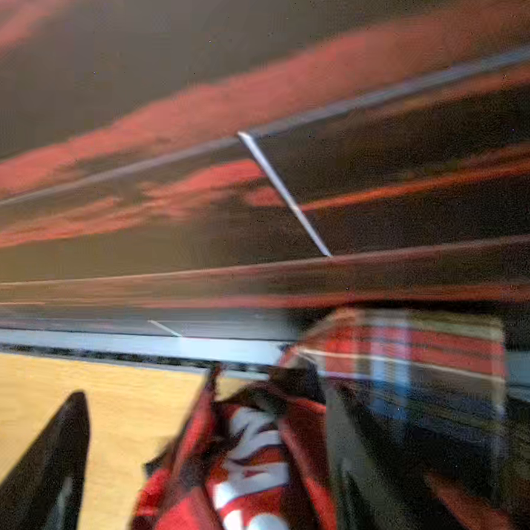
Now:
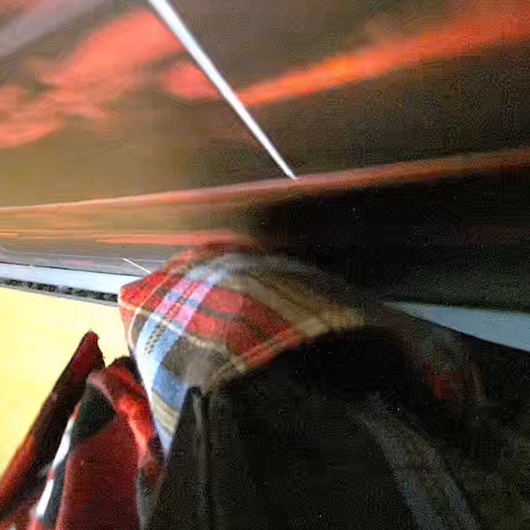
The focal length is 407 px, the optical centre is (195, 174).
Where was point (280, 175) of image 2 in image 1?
[319, 255]
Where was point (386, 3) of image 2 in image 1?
[412, 163]
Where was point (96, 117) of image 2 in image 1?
[178, 216]
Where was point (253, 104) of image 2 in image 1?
[309, 211]
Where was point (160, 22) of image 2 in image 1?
[255, 164]
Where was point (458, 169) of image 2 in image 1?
[453, 250]
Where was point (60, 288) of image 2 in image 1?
[76, 351]
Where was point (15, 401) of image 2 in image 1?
hidden
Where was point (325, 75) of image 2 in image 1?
[366, 196]
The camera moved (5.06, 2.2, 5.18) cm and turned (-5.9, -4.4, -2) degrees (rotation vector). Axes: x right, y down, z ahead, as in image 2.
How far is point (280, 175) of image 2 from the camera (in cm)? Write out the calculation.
In image 1: (319, 255)
Lens distortion: small
Without the rotation = (319, 255) rotated by (5.9, 4.4, 2) degrees = (350, 219)
Parallax in x = 350 − 280 = 70 px
Pixels from centre = 350 − 195 = 155 px
Depth = (focal length × move right − pixels from centre × move ahead) ÷ parallax = (407 × 5.06 − 155 × 5.18) ÷ 70 = (2059.42 − 802.9) ÷ 70 = 1256.52 ÷ 70 = 18.0 cm
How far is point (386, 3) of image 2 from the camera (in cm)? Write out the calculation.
In image 1: (412, 163)
Lens distortion: small, but non-square pixels can throw off triangulation
Depth ≈ 10.0 cm
